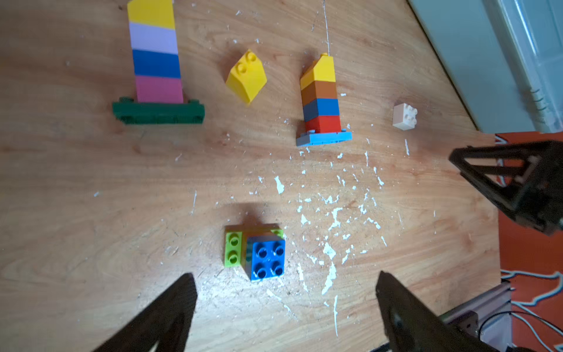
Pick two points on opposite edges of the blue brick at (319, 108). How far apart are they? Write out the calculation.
Physical span ≈ 4.2 cm
Opposite edges: (303, 111), (338, 105)
Span in pixels = √((338 - 303)² + (111 - 105)²) = 36 px
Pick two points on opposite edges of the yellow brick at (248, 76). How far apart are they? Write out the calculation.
Physical span ≈ 3.4 cm
Opposite edges: (235, 64), (261, 88)
Span in pixels = √((261 - 235)² + (88 - 64)²) = 35 px
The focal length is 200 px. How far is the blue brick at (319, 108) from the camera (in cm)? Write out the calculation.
Distance from the camera = focal length · physical span / span in pixels = 200 · 4.2 / 36 = 23.3 cm
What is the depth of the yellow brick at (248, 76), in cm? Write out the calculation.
Distance from the camera = focal length · physical span / span in pixels = 200 · 3.4 / 35 = 19.4 cm
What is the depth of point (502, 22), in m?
0.287
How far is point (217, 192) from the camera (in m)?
0.204
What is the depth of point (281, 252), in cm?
17.9
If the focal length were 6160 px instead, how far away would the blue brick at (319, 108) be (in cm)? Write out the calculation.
Distance from the camera = focal length · physical span / span in pixels = 6160 · 4.2 / 36 = 718.7 cm
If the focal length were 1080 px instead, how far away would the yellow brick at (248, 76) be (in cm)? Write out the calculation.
Distance from the camera = focal length · physical span / span in pixels = 1080 · 3.4 / 35 = 104.9 cm
